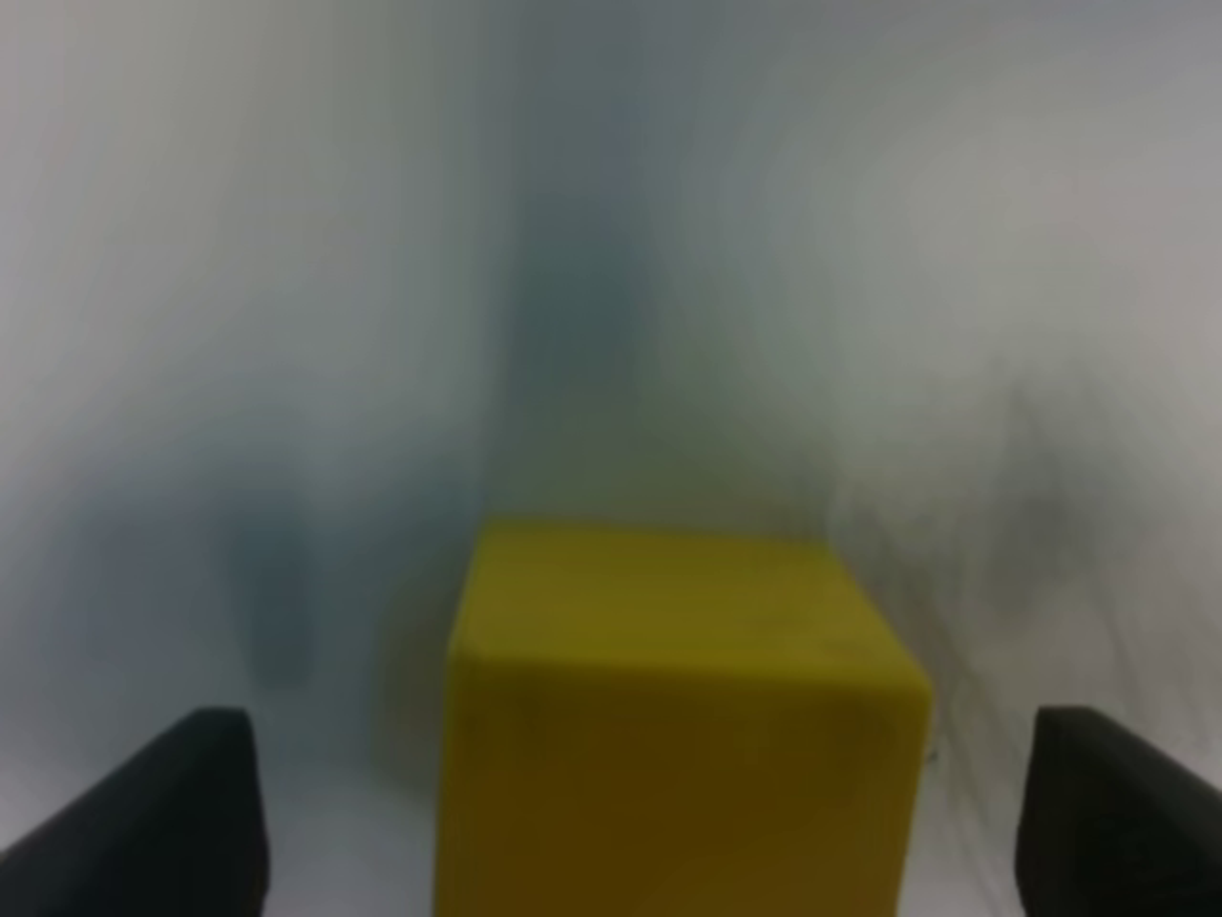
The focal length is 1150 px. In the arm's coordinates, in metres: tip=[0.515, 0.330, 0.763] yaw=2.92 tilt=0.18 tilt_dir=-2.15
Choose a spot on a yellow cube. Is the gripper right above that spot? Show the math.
Yellow cube: at (690, 717)
Where the gripper would land: (653, 748)
Offset right in the picture ≈ 0.001 m
Offset up in the picture ≈ 0.013 m
Picture right, in the arm's axes = (cos(yaw), sin(yaw)) = (cos(2.92), sin(2.92)) = (-0.976, 0.220)
Picture up, in the arm's axes = (-sin(yaw), cos(yaw)) = (-0.220, -0.976)
Move = offset right × picture right + offset up × picture up = 0.001 × (-0.976, 0.220) + 0.013 × (-0.220, -0.976) = (-0.004, -0.012) m
Goal = tip + move = (0.515, 0.330) + (-0.004, -0.012) = (0.511, 0.318) m
Distance to move = √((-0.004)² + (-0.012)²) = 0.013 m
Lined up (within 0.02 m)? 0.013 < 0.02, so yes
